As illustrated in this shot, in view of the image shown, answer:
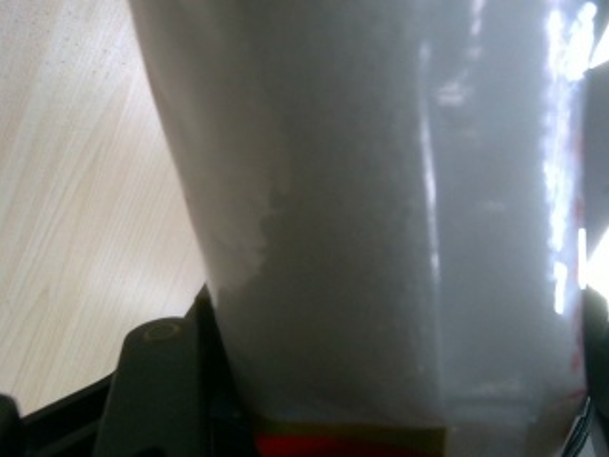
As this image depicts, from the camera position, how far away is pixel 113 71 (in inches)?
10.29

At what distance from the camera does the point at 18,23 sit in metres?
0.19

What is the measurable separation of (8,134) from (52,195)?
5.5 centimetres

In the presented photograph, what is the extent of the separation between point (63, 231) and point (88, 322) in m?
0.12

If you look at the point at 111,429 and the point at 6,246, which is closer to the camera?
the point at 111,429

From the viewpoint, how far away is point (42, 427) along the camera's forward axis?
7.0 cm

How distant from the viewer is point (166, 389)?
63 mm

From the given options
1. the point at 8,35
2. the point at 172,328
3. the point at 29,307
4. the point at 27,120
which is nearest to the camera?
the point at 172,328

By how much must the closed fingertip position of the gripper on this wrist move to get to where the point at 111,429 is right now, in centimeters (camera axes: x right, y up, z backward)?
(-4.4, -2.0, 5.5)

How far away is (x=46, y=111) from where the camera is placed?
228 mm

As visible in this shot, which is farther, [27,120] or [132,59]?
[132,59]

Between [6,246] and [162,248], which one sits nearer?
[6,246]

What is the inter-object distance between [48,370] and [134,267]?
10.2 cm

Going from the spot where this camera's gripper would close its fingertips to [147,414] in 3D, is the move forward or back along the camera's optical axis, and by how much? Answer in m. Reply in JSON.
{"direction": "back", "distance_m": 0.053}

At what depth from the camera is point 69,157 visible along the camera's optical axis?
0.26 meters

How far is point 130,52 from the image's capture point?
0.27 meters

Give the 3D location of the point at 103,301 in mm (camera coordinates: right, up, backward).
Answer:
(-173, -64, -375)

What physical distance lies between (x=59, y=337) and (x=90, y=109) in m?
0.19

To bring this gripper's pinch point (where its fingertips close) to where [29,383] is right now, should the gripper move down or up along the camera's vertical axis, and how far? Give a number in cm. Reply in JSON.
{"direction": "down", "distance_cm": 11.1}

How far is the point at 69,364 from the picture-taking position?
14.64 inches

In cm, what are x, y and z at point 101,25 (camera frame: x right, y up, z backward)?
(-11.0, 11.1, -23.6)

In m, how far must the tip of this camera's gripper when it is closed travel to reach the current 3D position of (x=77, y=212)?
0.25

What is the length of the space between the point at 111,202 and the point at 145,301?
13.5 centimetres

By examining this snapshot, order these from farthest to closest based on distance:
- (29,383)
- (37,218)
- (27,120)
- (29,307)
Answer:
(29,383), (29,307), (37,218), (27,120)

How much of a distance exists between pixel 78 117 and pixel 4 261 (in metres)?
0.09

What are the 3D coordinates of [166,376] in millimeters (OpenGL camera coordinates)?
(-21, -23, -65)

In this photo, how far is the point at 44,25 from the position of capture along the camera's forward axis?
0.20 meters
